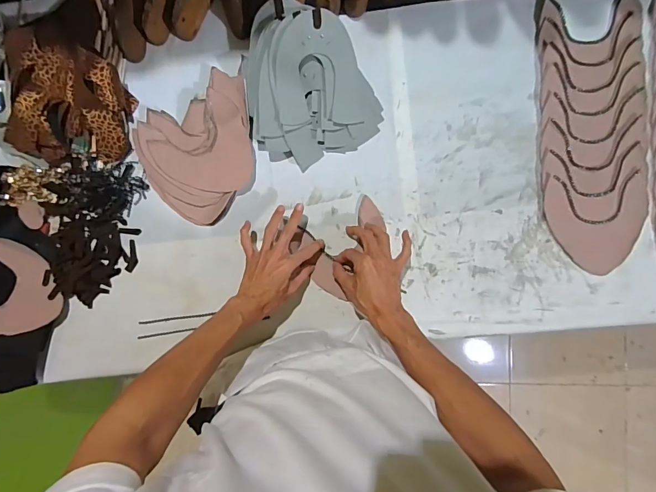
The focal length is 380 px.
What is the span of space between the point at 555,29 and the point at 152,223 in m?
0.765

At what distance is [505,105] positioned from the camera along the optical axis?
66.9cm

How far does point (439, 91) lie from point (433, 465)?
0.591 m

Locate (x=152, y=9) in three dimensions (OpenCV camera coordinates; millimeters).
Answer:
(-294, -394, 606)

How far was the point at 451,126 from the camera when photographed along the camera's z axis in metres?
0.671

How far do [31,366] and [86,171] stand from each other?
355mm

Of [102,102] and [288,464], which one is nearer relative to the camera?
[288,464]

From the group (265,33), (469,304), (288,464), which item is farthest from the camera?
(469,304)

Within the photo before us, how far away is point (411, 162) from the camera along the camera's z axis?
26.27 inches

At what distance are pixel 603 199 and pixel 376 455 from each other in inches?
24.25

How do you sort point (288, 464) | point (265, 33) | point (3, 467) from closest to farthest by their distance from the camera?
1. point (288, 464)
2. point (265, 33)
3. point (3, 467)

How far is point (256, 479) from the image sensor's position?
26.3 cm

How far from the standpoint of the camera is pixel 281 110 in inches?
24.16

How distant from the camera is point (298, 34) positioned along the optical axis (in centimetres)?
57.2

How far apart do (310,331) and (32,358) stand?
492mm

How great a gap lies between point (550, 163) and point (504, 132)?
0.091 metres

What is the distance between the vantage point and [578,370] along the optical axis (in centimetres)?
147.3

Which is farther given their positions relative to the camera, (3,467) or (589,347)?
(589,347)

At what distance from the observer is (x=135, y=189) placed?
0.649m

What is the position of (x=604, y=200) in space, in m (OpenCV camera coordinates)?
(0.455, -0.076, 0.669)

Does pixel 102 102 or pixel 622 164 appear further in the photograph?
pixel 622 164

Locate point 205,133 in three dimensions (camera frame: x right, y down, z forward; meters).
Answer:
(-0.213, -0.194, 0.636)

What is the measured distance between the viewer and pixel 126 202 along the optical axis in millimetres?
649
